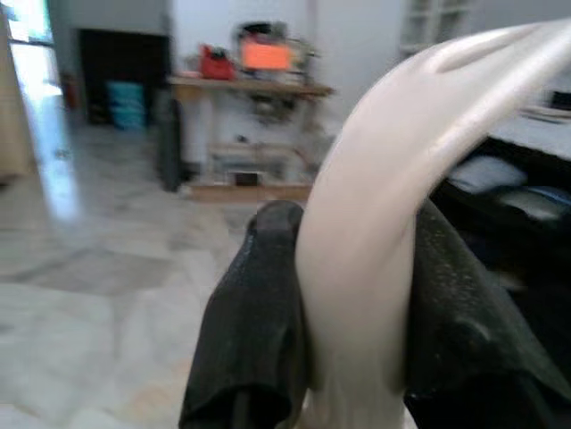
- nearer item, the point at (x=94, y=396) vs the point at (x=375, y=321): the point at (x=375, y=321)
- nearer item, the point at (x=28, y=375) vs the point at (x=340, y=365): the point at (x=340, y=365)
- range the point at (x=375, y=321) to the point at (x=94, y=396): 1.09 m
